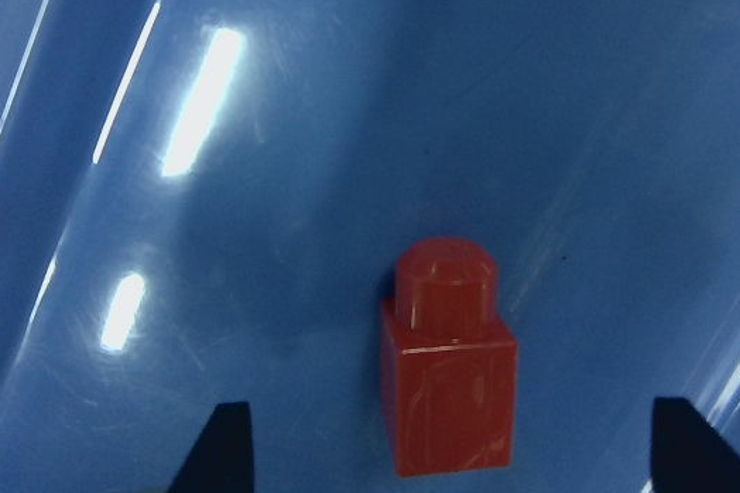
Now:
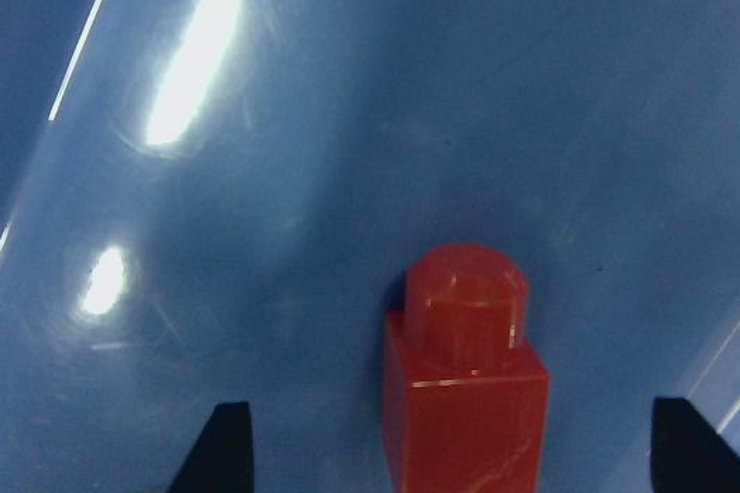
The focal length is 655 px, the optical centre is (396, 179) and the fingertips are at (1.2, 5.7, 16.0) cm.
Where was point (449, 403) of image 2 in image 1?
[433, 366]
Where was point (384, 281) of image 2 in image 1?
[378, 273]
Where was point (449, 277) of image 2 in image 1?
[431, 263]
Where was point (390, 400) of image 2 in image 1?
[385, 370]
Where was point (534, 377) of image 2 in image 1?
[504, 344]
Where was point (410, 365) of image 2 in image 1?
[399, 336]
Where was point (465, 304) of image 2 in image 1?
[443, 284]
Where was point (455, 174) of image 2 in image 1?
[436, 179]
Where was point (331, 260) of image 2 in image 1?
[332, 255]
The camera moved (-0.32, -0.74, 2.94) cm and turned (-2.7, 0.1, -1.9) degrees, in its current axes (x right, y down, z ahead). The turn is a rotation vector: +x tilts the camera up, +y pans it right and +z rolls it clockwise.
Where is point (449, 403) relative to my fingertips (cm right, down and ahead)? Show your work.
Match in image 1: (433, 366)
Lens distortion: small
Corrected for the turn = (433, 366) rotated by (2.7, -0.1, 1.9) degrees = (426, 334)
Parallax in y = 334 − 403 = -69 px
Pixels from centre = 334 − 179 = 155 px
Depth = (focal length × move down − pixels from centre × move ahead) / parallax = (655 × (-0.74) − 155 × 2.94) / (-69) = (-484.7 − 455.7) / (-69) = -940.4 / (-69) = 13.6 cm
Right of the camera = (x − centre x) × depth / focal length = (449 − 396) × 13.6 / 655 = 1.1 cm
Down from the camera = (y − centre y) × depth / focal length = (403 − 179) × 13.6 / 655 = 4.7 cm
From the fingertips = (right, down, depth) − fingertips = (1.1, 4.7, 13.6) − (1.2, 5.7, 16.0) = (-0.1, -1.0, -2.4) cm
Between the fingers? maybe
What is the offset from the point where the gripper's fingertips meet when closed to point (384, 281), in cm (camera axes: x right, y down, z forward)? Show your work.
Match in image 1: (378, 273)
Lens distortion: small
Corrected for the turn = (378, 273) rotated by (2.7, -0.1, 1.9) degrees = (374, 241)
Parallax in y = 241 − 281 = -40 px
Pixels from centre = 241 − 179 = 62 px
Depth = (focal length × move down − pixels from centre × move ahead) / parallax = (655 × (-0.74) − 62 × 2.94) / (-40) = (-484.7 − 182.28) / (-40) = -666.98 / (-40) = 16.7 cm
Right of the camera = (x − centre x) × depth / focal length = (384 − 396) × 16.7 / 655 = -0.3 cm
Down from the camera = (y − centre y) × depth / focal length = (281 − 179) × 16.7 / 655 = 2.6 cm
From the fingertips = (right, down, depth) − fingertips = (-0.3, 2.6, 16.7) − (1.2, 5.7, 16.0) = (-1.5, -3.1, 0.7) cm
Between the fingers? no
